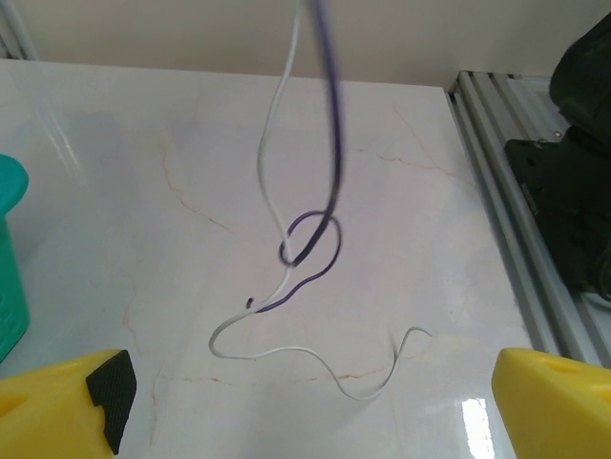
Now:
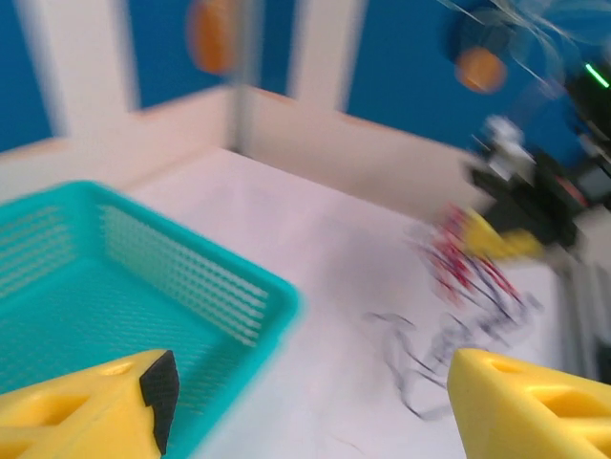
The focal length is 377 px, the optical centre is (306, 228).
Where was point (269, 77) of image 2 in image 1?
out of view
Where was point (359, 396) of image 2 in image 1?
[213, 303]
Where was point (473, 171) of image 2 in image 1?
out of view
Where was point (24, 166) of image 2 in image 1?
out of view
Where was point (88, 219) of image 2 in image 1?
out of view
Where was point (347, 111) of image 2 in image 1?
out of view
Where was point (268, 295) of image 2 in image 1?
out of view
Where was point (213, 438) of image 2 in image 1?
out of view
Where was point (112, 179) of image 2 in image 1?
out of view
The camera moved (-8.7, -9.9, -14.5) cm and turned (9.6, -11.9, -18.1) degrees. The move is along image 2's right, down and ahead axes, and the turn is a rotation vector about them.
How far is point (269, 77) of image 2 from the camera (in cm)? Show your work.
Match in image 1: out of view, so can't triangulate
Depth ≈ 78.9 cm
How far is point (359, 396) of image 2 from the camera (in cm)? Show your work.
Match in image 1: (213, 303)
Lens distortion: small
With the camera's turn undone = (213, 303) rotated by (-9.6, 11.9, 18.1) degrees = (261, 345)
Parallax in x = 261 - 359 = -98 px
Pixels from centre = 261 - 306 = -45 px
Depth = (focal length * move right - pixels from centre * move ahead) / parallax = (377 * (-8.7) - (-45) * (-14.5)) / (-98) = (-3279.9 - 652.5) / (-98) = -3932.4 / (-98) = 40.1 cm
